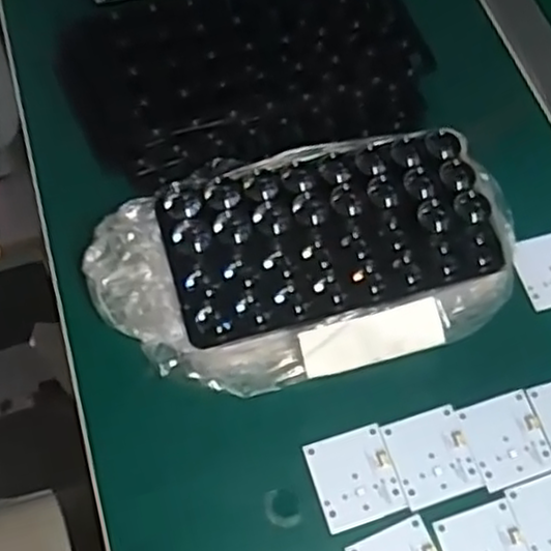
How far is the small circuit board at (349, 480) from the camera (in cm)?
40.3
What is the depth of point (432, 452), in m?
0.410
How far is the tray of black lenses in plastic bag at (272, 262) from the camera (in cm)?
44.5
